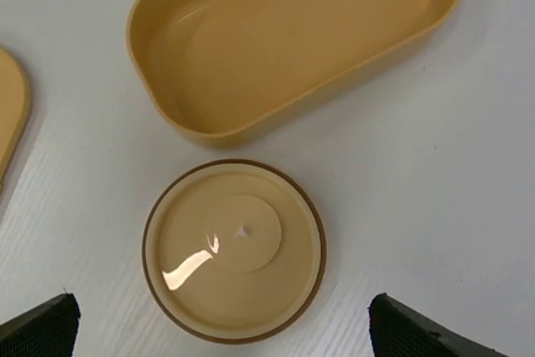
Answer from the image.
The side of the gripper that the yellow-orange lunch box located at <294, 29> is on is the right.
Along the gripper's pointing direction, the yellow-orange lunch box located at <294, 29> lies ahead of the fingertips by 218 mm.
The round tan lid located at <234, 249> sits 144 mm from the gripper's fingertips.
